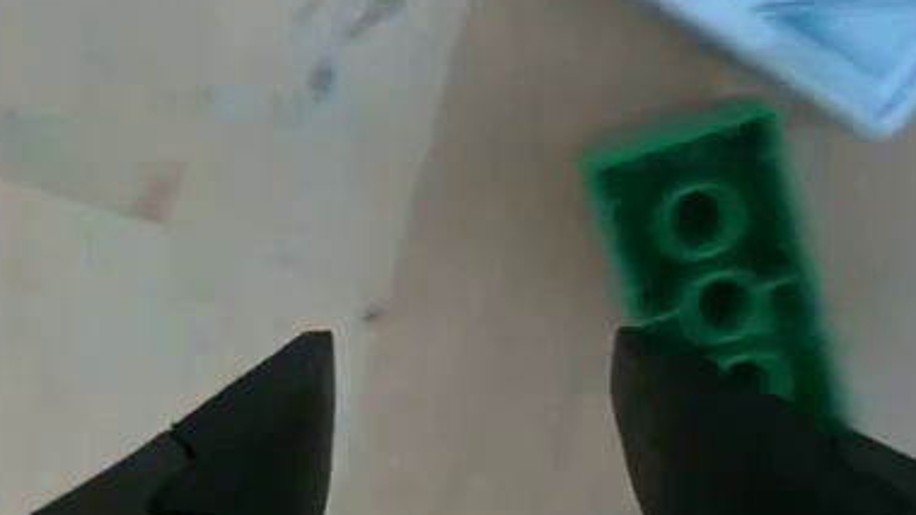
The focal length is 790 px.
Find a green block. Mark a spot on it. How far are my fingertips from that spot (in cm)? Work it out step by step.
Where the fingertips would meet: at (467, 355), depth ≈ 11.0 cm
Green block: at (721, 267), depth ≈ 13.3 cm
Ahead = object depth − fingertip depth = 13.3 − 11.0 = 2.3 cm
Right of the fingertips ≈ 4.5 cm
Down from the fingertips ≈ -1.1 cm
Distance = √(ahead² + right² + down²) = √(2.3² + 4.5² + (-1.1)²) = 5.2 cm
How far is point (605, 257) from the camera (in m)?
0.157
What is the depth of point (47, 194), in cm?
16.6
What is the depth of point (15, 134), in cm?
16.3
